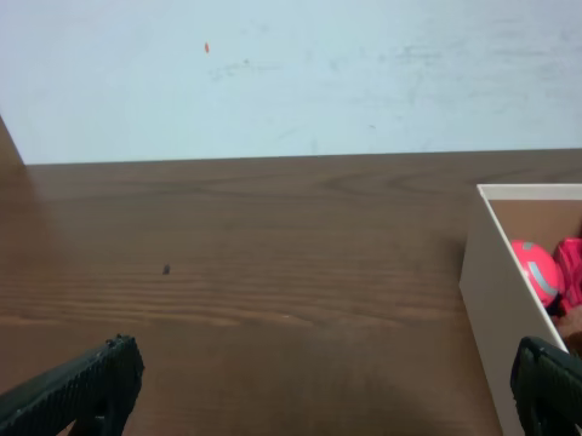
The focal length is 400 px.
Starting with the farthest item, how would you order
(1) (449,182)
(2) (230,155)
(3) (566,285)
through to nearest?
1. (2) (230,155)
2. (1) (449,182)
3. (3) (566,285)

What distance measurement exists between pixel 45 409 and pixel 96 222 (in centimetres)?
47.7

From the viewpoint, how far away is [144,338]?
32.8 cm

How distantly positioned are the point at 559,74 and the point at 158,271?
1.863ft

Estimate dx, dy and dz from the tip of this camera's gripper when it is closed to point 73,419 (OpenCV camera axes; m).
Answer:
(-0.047, 0.004, -0.018)

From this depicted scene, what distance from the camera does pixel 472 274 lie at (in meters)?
0.298

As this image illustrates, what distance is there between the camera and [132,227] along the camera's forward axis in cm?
48.3

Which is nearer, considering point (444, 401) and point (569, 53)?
point (444, 401)

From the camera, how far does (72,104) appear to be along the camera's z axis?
2.059 ft

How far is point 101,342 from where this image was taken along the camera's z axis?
13.03 inches

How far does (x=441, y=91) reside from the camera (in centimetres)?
54.0

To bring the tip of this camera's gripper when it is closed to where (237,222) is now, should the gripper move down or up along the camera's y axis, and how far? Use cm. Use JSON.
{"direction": "up", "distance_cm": 2.9}

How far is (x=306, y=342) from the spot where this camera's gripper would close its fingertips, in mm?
222

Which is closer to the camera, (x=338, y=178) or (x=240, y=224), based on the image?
(x=240, y=224)

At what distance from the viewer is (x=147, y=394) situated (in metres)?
0.283

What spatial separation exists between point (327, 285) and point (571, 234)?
205 millimetres

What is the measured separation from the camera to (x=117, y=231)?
1.567 feet

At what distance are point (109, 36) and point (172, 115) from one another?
131 millimetres

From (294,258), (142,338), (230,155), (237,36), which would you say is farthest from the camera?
(230,155)

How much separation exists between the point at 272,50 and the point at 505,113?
34.3 cm

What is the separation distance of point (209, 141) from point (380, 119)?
0.870 ft

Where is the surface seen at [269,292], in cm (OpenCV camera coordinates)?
(-1.9, 6.8, 36.1)

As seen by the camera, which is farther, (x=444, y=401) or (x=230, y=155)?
(x=230, y=155)

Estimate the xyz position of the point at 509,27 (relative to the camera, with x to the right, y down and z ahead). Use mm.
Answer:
(284, -248, 487)

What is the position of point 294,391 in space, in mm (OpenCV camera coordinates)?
(2, 120, 272)

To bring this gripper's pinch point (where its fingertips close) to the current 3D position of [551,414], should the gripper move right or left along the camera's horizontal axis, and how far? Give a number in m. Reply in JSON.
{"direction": "right", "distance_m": 0.048}

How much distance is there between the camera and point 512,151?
0.566m
